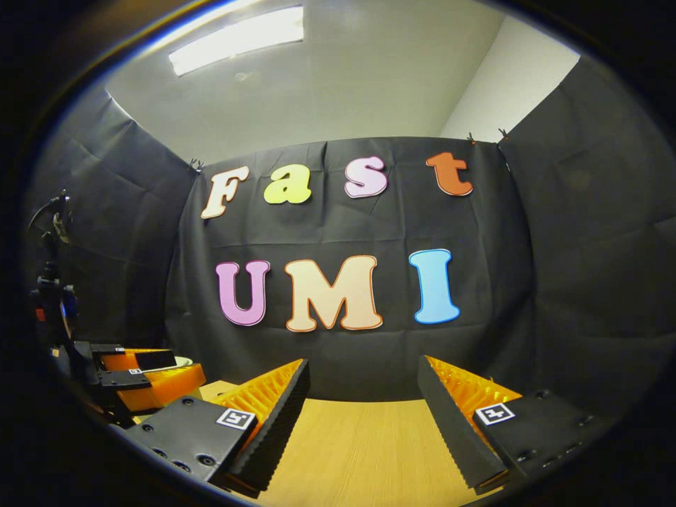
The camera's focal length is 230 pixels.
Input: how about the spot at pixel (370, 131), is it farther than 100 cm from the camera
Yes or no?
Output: Yes
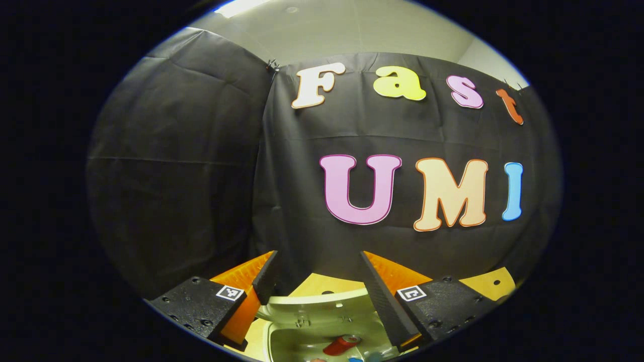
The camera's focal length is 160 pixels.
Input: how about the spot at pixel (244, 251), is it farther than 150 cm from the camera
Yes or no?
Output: No
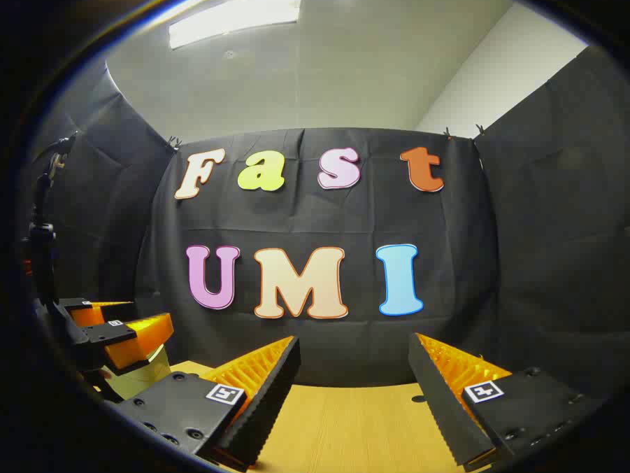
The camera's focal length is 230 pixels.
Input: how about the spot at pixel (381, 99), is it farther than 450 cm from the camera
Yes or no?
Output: No
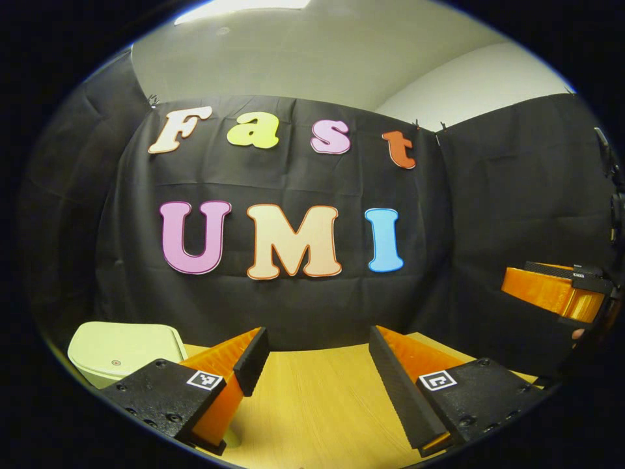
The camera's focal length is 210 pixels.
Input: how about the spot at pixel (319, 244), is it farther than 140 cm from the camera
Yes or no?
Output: No
